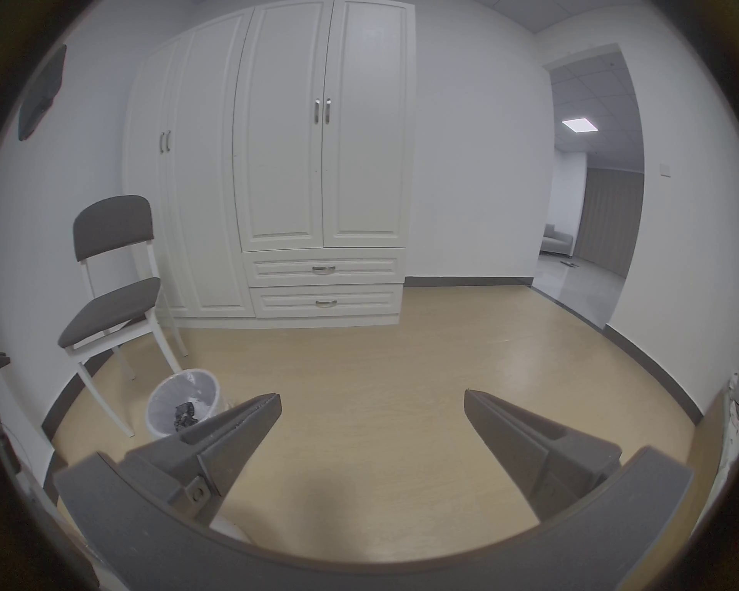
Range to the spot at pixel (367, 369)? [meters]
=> 0.822 m
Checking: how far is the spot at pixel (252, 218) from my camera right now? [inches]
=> 31.0 in
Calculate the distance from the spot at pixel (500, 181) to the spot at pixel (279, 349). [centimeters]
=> 200.3 cm
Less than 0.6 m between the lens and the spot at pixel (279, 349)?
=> No
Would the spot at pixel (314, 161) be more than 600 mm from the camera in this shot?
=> Yes
